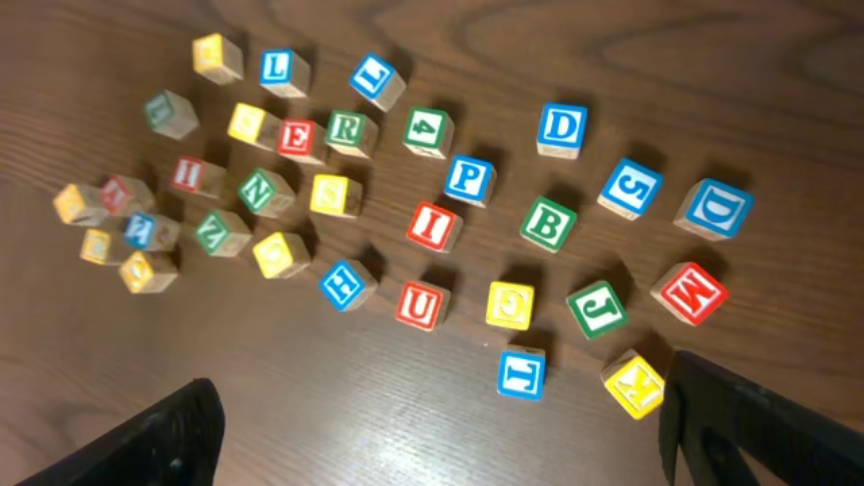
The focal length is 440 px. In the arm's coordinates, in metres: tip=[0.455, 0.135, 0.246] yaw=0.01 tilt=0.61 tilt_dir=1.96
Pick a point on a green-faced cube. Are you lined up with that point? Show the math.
Green-faced cube: at (596, 305)
Going straight down, the gripper lands at: (513, 330)
Error right in the picture ≈ 0.057 m
Error up in the picture ≈ 0.018 m
Picture right, in the arm's axes = (cos(yaw), sin(yaw)) = (cos(0.01), sin(0.01)) = (1.000, 0.010)
Picture up, in the arm's axes = (-sin(yaw), cos(yaw)) = (-0.010, 1.000)
Move = error right * picture right + error up * picture up = 0.057 * (1.000, 0.010) + 0.018 * (-0.010, 1.000) = (0.057, 0.019) m
New position = tip + move = (0.455, 0.135) + (0.057, 0.019) = (0.512, 0.154) m
Length of the move = sqrt(0.057^2 + 0.019^2) = 0.060 m
Lined up (within 0.02 m)? 0.060 >= 0.02, so no
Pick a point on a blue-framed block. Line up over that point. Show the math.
Blue-framed block: at (520, 366)
Going straight down, the gripper lands at: (513, 330)
Error right in the picture ≈ 0.006 m
Error up in the picture ≈ -0.023 m
Picture right, in the arm's axes = (cos(yaw), sin(yaw)) = (cos(0.01), sin(0.01)) = (1.000, 0.010)
Picture up, in the arm's axes = (-sin(yaw), cos(yaw)) = (-0.010, 1.000)
Move = error right * picture right + error up * picture up = 0.006 * (1.000, 0.010) + (-0.023) * (-0.010, 1.000) = (0.006, -0.023) m
New position = tip + move = (0.455, 0.135) + (0.006, -0.023) = (0.461, 0.112) m
Length of the move = sqrt(0.006^2 + (-0.023)^2) = 0.024 m
Lined up to begin with (within 0.02 m)? 0.024 >= 0.02, so no
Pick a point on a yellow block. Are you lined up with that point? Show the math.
Yellow block: at (510, 296)
Going straight down, the gripper lands at: (513, 330)
Error right in the picture ≈ 0.001 m
Error up in the picture ≈ 0.025 m
Picture right, in the arm's axes = (cos(yaw), sin(yaw)) = (cos(0.01), sin(0.01)) = (1.000, 0.010)
Picture up, in the arm's axes = (-sin(yaw), cos(yaw)) = (-0.010, 1.000)
Move = error right * picture right + error up * picture up = 0.001 * (1.000, 0.010) + 0.025 * (-0.010, 1.000) = (0.001, 0.025) m
New position = tip + move = (0.455, 0.135) + (0.001, 0.025) = (0.456, 0.160) m
Length of the move = sqrt(0.001^2 + 0.025^2) = 0.025 m
Lined up (within 0.02 m)? 0.025 >= 0.02, so no
